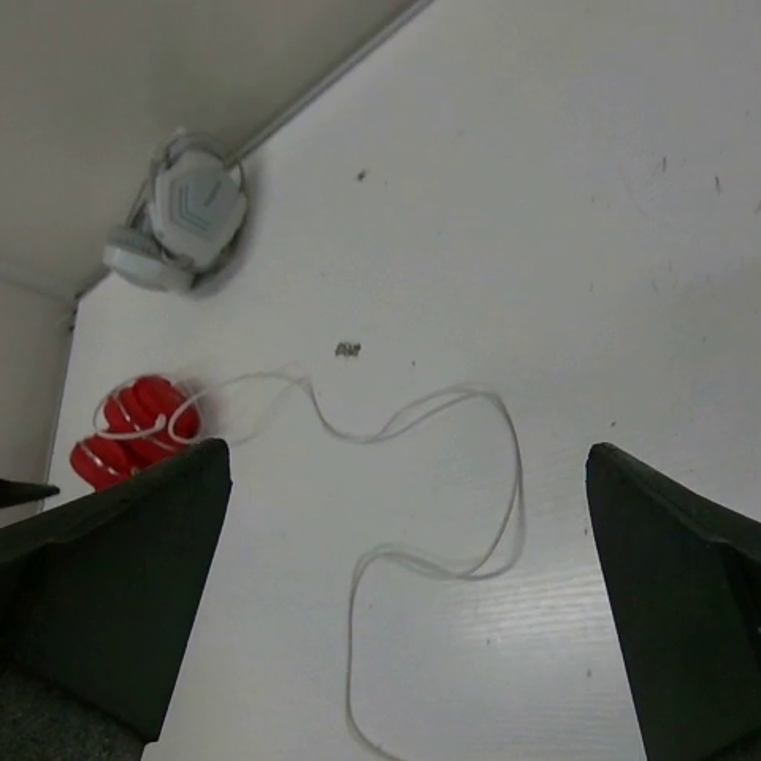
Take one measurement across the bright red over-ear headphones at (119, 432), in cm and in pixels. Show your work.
Physical size: about 12.1 cm
Edges: (71, 457), (193, 396)
Apparent size = sqrt((193 - 71)^2 + (457 - 396)^2) = 136 px
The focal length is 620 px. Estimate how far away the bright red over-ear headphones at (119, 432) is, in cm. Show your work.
Distance = focal length * physical size / apparent size = 620 * 12.1 / 136 = 55.2 cm
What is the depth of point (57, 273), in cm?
94.8
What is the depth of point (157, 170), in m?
0.619
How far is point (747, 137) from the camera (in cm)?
33.4
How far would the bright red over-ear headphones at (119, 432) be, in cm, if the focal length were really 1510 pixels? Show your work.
Distance = focal length * physical size / apparent size = 1510 * 12.1 / 136 = 134.3 cm
